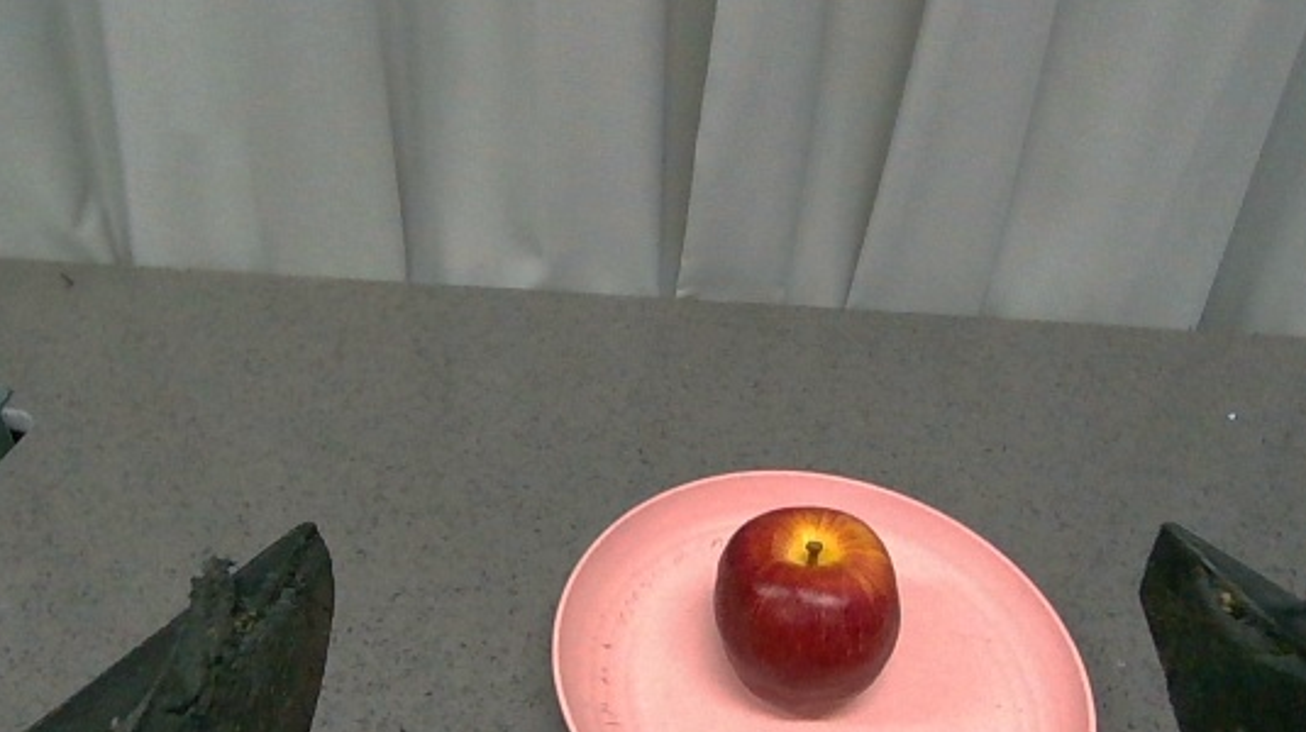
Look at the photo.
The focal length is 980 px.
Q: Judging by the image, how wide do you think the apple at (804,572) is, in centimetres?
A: About 7.4 cm.
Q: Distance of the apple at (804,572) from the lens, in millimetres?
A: About 386 mm.
